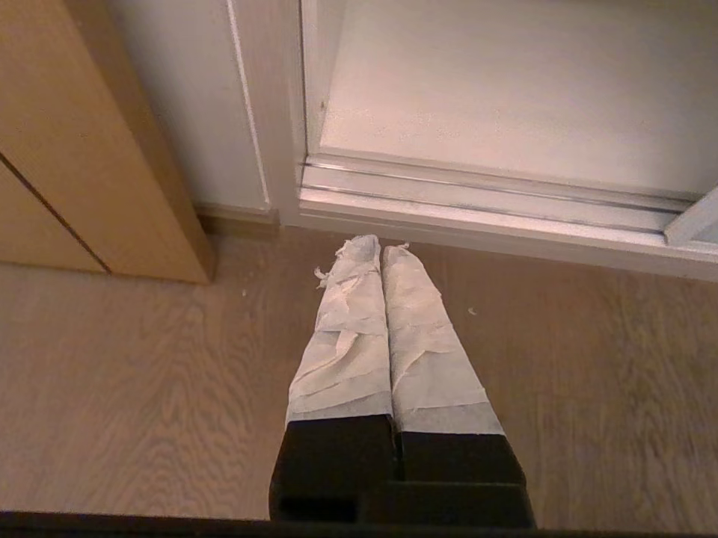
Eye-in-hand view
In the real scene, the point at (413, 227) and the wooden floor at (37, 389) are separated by 60.7 cm, point to point.
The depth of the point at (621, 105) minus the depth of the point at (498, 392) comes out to 14.4 cm.
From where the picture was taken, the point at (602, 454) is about 69.0 cm away.
